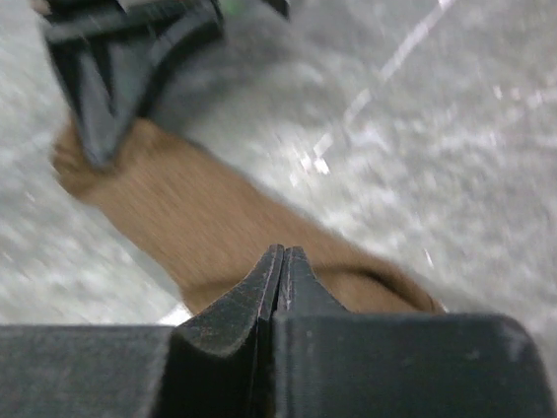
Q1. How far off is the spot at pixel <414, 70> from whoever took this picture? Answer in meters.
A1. The range from the camera to the spot at pixel <414, 70> is 0.283 meters.

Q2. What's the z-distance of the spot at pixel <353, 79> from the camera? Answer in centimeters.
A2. In this image, the depth of the spot at pixel <353, 79> is roughly 29.1 centimeters.

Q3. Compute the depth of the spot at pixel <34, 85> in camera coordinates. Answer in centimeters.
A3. Seen from the camera, the spot at pixel <34, 85> lies at a depth of 36.0 centimeters.

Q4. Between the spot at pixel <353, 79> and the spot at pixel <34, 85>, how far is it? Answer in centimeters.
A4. Taking depth into account, the spot at pixel <34, 85> and the spot at pixel <353, 79> are 26.2 centimeters apart.

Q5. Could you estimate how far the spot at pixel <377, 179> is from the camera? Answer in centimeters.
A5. In this image, the depth of the spot at pixel <377, 179> is roughly 25.7 centimeters.

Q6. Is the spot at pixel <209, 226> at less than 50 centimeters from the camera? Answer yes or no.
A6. Yes.

